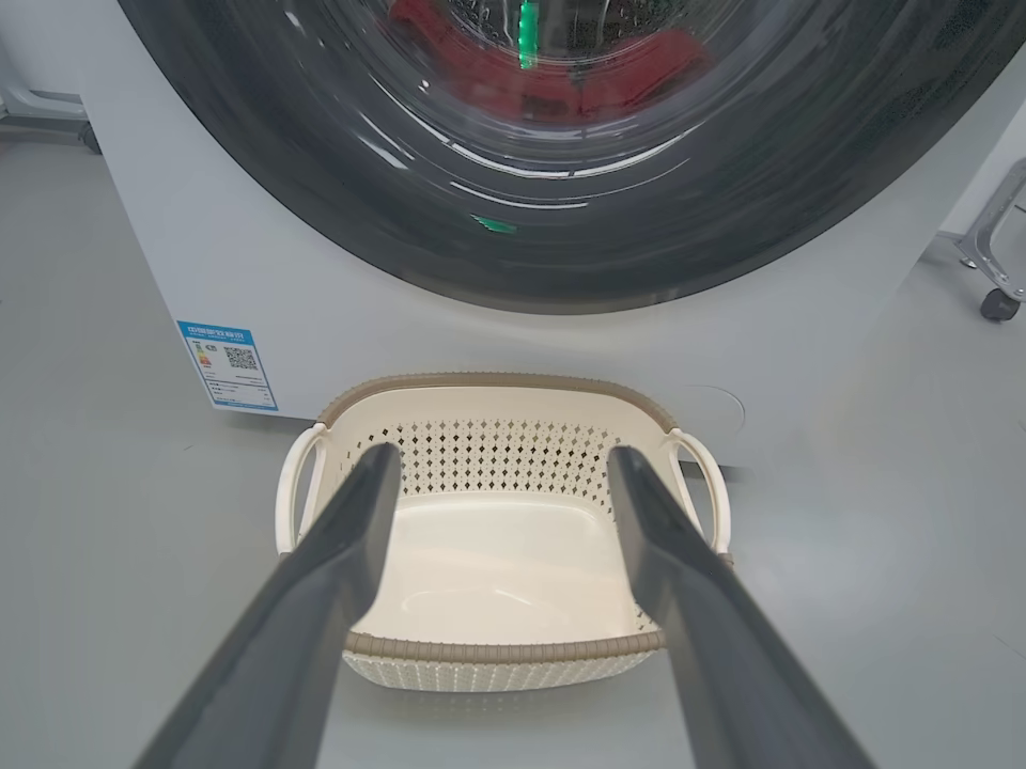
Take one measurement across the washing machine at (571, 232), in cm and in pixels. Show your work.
Physical span: about 57.4 cm
Edge pixels: (136, 232), (935, 232)
Span in pixels = 935 - 136 = 799 px
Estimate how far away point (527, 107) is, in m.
0.350
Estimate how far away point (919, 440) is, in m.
0.654
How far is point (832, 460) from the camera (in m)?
0.612
